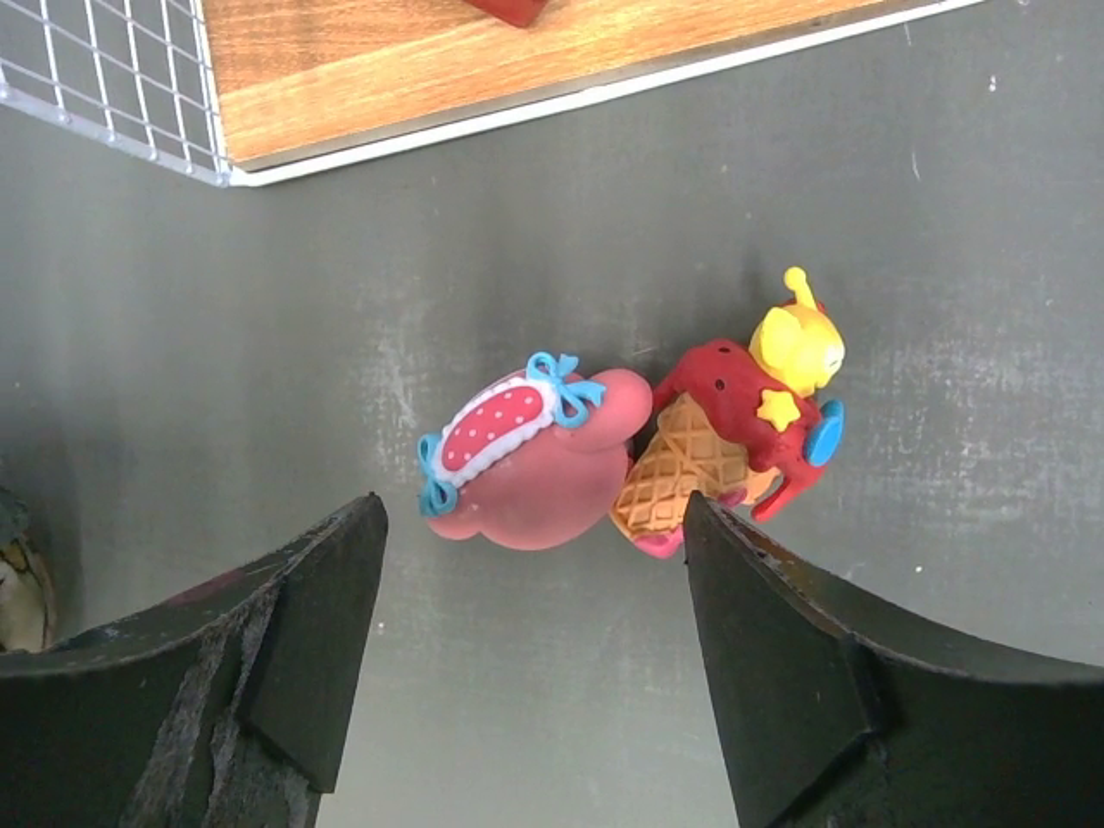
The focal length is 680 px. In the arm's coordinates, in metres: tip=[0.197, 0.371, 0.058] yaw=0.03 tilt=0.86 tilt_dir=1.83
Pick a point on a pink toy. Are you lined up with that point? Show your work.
Pink toy: at (528, 466)
Spot straight below the gripper: (535, 511)
Gap right in the picture ~ 0.001 m
Gap up in the picture ~ 0.012 m
Picture right, in the arm's axes = (cos(yaw), sin(yaw)) = (cos(0.03), sin(0.03)) = (1.000, 0.030)
Picture up, in the arm's axes = (-sin(yaw), cos(yaw)) = (-0.030, 1.000)
Move = gap right * picture right + gap up * picture up = 0.001 * (1.000, 0.030) + 0.012 * (-0.030, 1.000) = (0.001, 0.012) m
Target = tip + move = (0.197, 0.371) + (0.001, 0.012) = (0.198, 0.383) m
Length of the move = sqrt(0.001**2 + 0.012**2) = 0.012 m
Lined up (within 0.02 m)? 0.012 < 0.02, so yes
